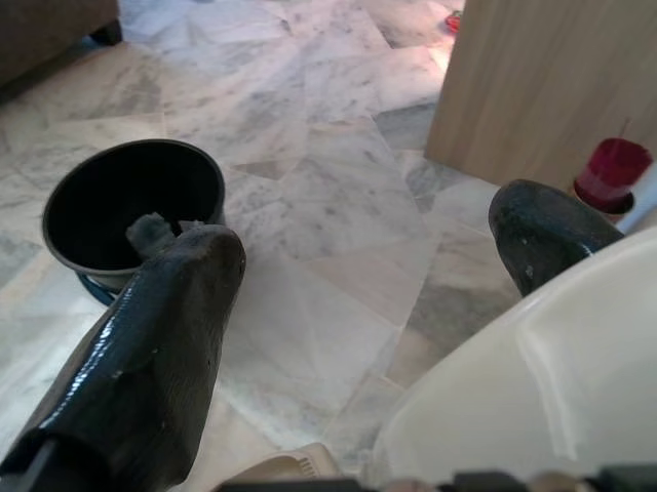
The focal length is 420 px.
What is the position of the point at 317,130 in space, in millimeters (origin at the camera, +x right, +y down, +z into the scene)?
(-27, -323, 1211)

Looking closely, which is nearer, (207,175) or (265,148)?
(207,175)

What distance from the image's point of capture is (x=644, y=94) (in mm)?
811

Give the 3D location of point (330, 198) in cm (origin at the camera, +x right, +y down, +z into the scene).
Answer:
(0.8, -10.9, 105.9)

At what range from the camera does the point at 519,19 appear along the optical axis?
80.7cm

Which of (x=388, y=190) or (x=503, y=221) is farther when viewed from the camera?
(x=388, y=190)

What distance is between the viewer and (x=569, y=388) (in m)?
0.088

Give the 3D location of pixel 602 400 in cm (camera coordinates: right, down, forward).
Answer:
(5.6, 3.2, 8.3)

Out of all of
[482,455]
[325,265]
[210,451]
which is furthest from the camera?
[325,265]

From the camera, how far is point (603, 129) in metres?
0.874

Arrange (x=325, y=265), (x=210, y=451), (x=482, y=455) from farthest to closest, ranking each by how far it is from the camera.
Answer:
(x=325, y=265) → (x=210, y=451) → (x=482, y=455)

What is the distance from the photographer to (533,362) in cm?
9.5

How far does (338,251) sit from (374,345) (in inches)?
9.30

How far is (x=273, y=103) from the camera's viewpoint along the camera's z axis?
128.7 centimetres

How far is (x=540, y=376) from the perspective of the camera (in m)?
0.094

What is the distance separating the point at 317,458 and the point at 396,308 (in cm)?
33.6

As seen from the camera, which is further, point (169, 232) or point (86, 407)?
point (169, 232)

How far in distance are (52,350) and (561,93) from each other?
1.173 m

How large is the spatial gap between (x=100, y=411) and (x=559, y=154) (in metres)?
1.061

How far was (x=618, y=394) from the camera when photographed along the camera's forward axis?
82mm

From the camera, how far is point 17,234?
990 millimetres

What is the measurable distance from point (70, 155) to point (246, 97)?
0.531 meters

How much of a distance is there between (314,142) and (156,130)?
467 millimetres
